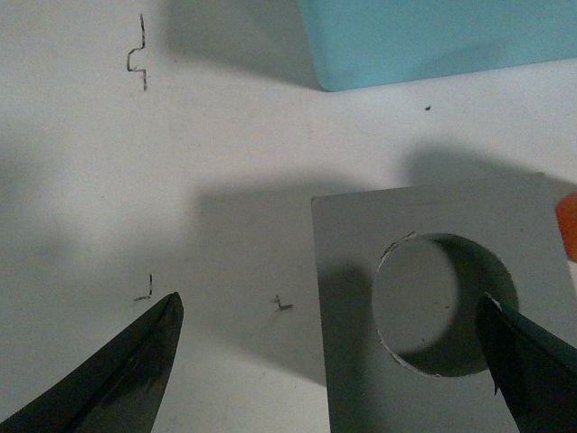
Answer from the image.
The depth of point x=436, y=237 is 0.138 m.
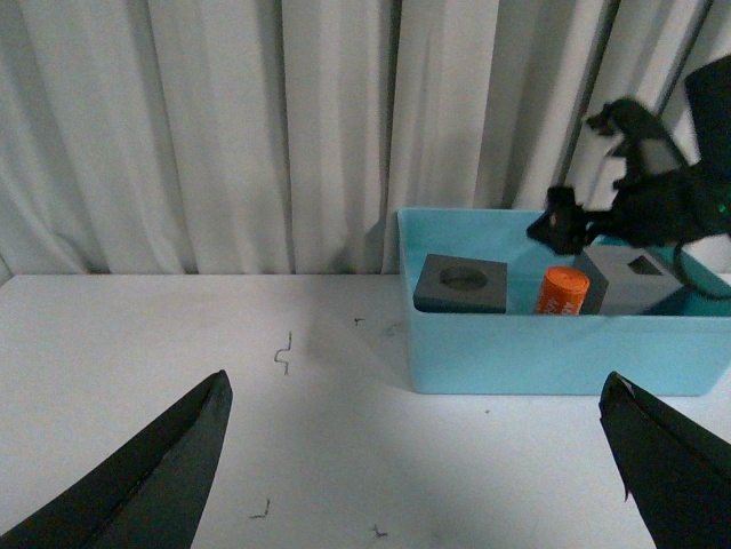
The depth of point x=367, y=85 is 0.498 m.
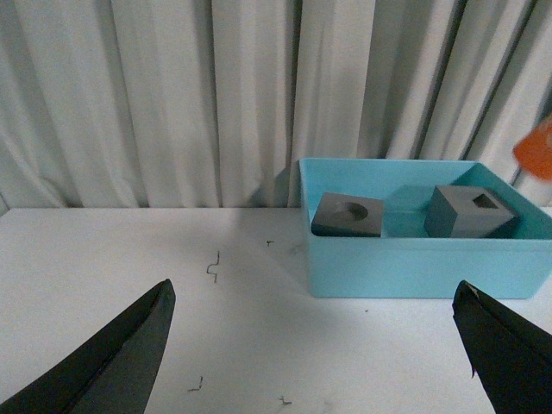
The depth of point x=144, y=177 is 0.592 m.
